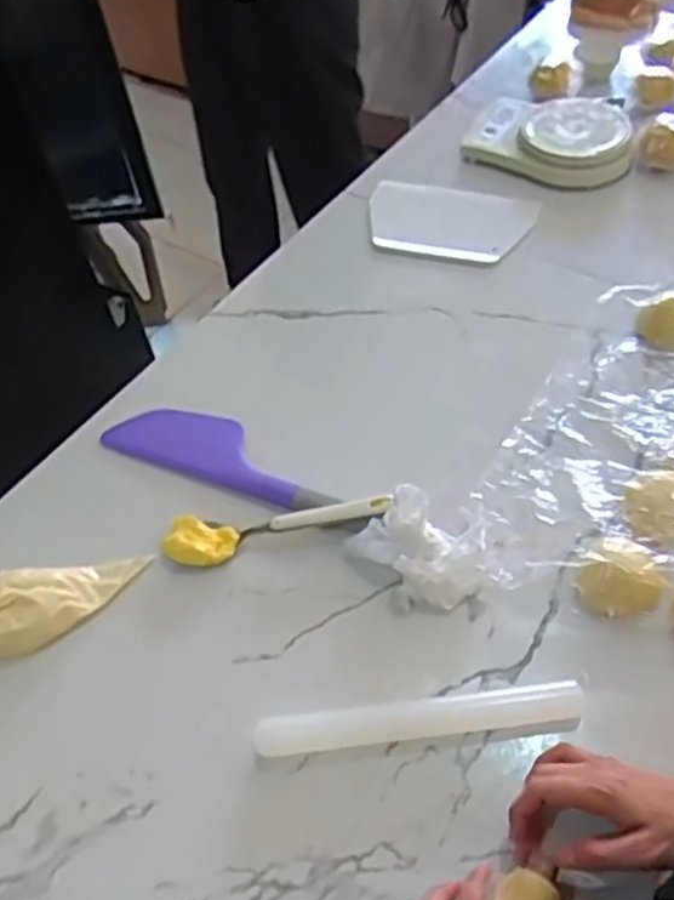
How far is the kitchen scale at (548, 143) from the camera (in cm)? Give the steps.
Edge pixels: (461, 144), (634, 144)
True size ≈ 20.6 cm
Apparent size = 634 − 461 = 173 px
Focal length ≈ 810 px
Depth = focal length × true size ÷ apparent size = 810 × 20.6 ÷ 173 = 96.5 cm
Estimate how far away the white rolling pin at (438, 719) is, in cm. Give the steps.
Edge pixels: (252, 737), (585, 701)
True size ≈ 23.3 cm
Apparent size = √((585 − 252)² + (737 − 701)²) = 335 px
Depth = focal length × true size ÷ apparent size = 810 × 23.3 ÷ 335 = 56.3 cm
